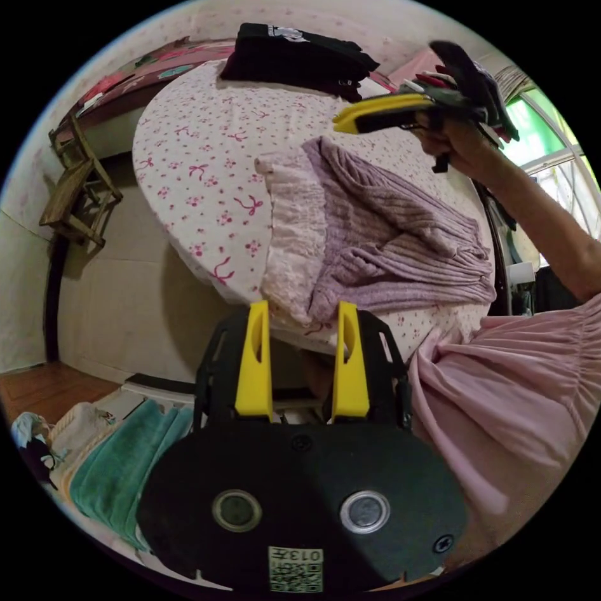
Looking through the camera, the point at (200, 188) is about 14.1 centimetres away.
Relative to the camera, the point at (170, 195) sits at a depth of 13.0 centimetres.
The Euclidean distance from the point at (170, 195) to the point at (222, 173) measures 5.7 centimetres.
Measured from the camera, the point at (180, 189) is 13.3 centimetres away.
